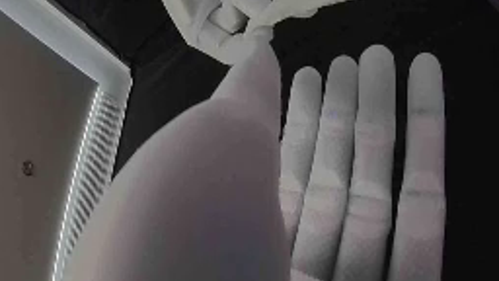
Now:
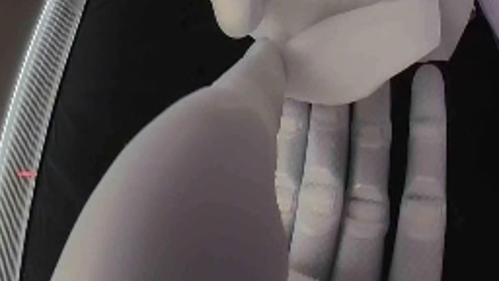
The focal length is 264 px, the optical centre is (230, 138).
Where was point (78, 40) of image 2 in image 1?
[125, 132]
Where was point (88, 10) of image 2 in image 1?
[131, 104]
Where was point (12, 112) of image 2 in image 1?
[70, 205]
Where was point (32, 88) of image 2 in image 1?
[86, 182]
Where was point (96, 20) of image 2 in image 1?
[140, 111]
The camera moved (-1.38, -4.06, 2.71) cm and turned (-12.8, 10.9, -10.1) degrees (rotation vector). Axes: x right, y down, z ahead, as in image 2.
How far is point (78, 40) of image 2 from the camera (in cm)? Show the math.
Match in image 1: (125, 132)
Lens distortion: too large to triangulate
Depth by eye ≈ 126.2 cm
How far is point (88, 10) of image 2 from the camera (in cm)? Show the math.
Match in image 1: (131, 104)
Lens distortion: too large to triangulate
Depth by eye ≈ 130.6 cm
